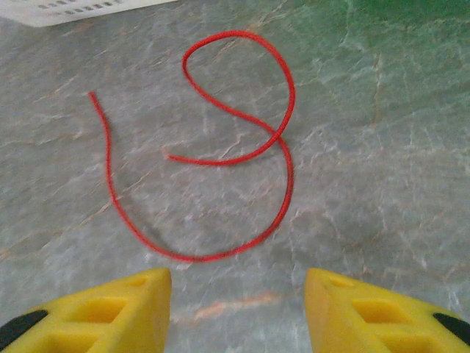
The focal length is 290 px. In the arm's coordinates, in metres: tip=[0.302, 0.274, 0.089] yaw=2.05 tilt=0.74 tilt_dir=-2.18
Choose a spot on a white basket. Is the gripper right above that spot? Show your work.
White basket: at (31, 12)
Where the gripper would land: (289, 260)
Gap right in the image ≈ -0.195 m
Gap up in the image ≈ 0.189 m
Image right, in the arm's axes = (cos(yaw), sin(yaw)) = (cos(2.05), sin(2.05)) = (-0.461, 0.887)
Image up, in the arm's axes = (-sin(yaw), cos(yaw)) = (-0.887, -0.461)
Move = gap right * image right + gap up * image up = -0.195 * (-0.461, 0.887) + 0.189 * (-0.887, -0.461) = (-0.078, -0.260) m
Goal = tip + move = (0.302, 0.274) + (-0.078, -0.260) = (0.224, 0.014) m
Distance to move = sqrt((-0.078)^2 + (-0.260)^2) = 0.271 m
Lined up (within 0.02 m)? 0.271 >= 0.02, so no
